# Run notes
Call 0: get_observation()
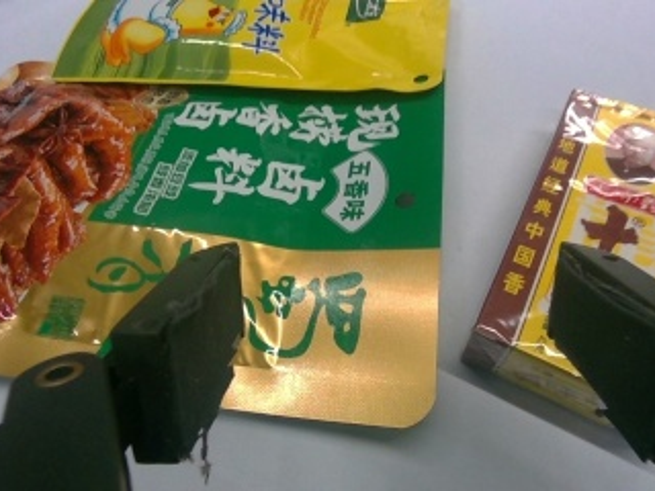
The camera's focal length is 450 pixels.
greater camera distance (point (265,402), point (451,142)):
point (451,142)
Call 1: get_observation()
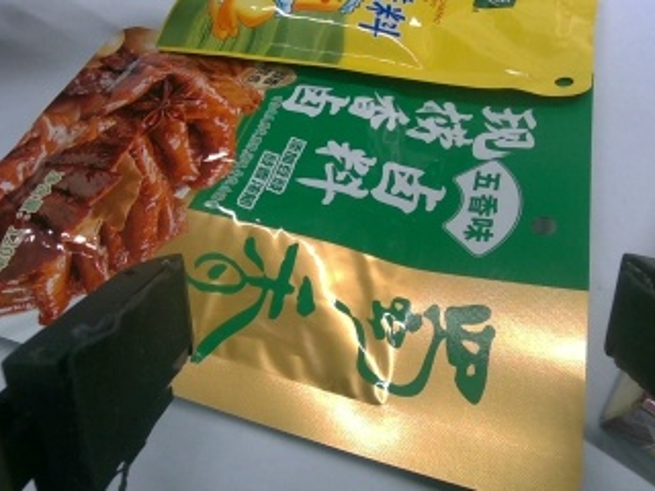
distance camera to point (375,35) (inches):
8
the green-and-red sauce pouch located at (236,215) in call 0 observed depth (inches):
7
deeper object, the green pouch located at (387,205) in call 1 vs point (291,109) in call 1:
point (291,109) in call 1
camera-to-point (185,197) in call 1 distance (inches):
6
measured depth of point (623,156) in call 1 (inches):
7
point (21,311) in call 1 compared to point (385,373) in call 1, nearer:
point (385,373) in call 1
